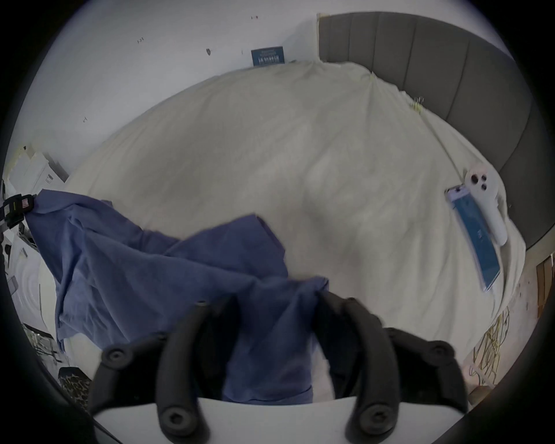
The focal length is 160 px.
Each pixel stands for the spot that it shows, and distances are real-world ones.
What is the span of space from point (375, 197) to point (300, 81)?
1.261ft

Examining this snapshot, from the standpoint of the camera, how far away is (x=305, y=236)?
0.141 m

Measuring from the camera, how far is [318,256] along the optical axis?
13.1 centimetres

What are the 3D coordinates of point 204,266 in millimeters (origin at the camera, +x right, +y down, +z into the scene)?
(-68, 41, 140)

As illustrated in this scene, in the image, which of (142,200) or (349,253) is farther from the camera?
(142,200)

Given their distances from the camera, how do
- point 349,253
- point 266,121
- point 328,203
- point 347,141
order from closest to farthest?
point 349,253
point 328,203
point 347,141
point 266,121

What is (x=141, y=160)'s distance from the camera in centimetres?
23.8

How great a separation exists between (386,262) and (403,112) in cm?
32.1

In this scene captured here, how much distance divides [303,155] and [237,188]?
0.281 feet

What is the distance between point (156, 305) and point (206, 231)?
103 mm

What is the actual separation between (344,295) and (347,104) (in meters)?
0.306

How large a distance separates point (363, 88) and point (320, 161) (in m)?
0.309

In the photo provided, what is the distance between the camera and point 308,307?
11.5cm

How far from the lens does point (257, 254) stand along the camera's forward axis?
0.468 ft

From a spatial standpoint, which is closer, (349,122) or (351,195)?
(351,195)

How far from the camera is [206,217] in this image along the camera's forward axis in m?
0.160

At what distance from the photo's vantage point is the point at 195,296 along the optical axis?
131mm

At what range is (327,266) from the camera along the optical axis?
12.6cm

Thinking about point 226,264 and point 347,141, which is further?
point 347,141

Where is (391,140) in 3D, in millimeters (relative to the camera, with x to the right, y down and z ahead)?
(165, -119, 183)

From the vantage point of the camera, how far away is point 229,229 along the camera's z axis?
149 millimetres

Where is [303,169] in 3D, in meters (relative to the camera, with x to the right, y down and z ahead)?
(0.029, -0.058, 0.172)

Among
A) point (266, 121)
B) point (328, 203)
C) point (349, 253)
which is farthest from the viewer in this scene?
point (266, 121)
